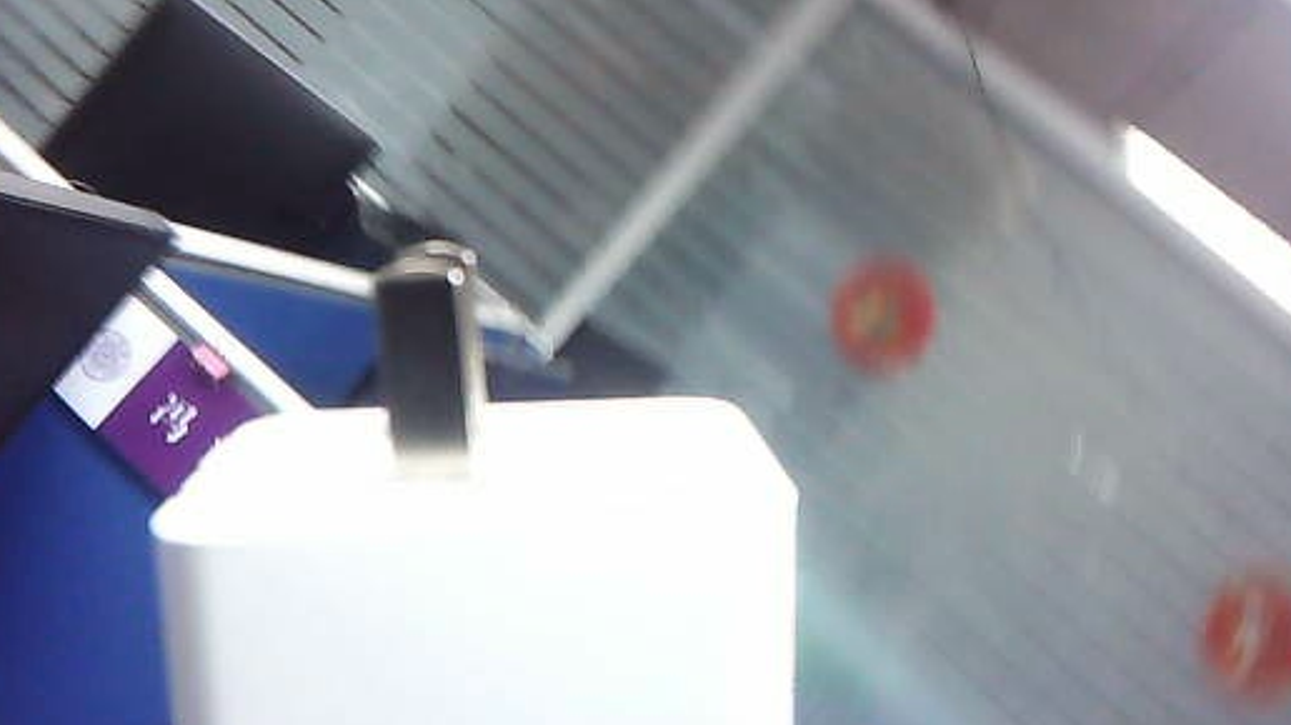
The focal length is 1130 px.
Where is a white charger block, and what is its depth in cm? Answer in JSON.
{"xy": [486, 703], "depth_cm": 8.6}
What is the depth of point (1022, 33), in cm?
280.7
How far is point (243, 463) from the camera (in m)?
0.096
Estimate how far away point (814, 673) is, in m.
1.651
